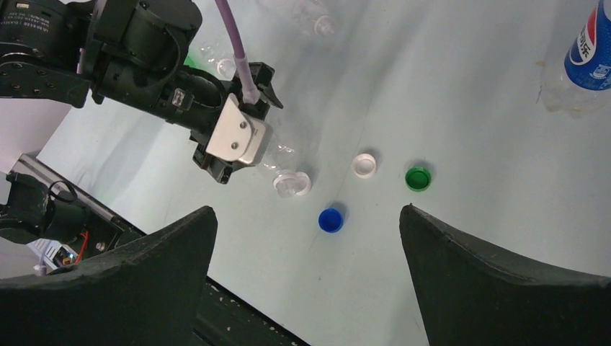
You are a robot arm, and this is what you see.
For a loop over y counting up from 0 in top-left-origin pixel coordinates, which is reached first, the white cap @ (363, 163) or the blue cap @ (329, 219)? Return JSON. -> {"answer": "the white cap"}
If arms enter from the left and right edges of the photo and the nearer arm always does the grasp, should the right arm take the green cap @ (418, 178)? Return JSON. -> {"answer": "yes"}
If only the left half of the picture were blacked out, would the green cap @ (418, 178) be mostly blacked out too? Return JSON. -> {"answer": "no"}
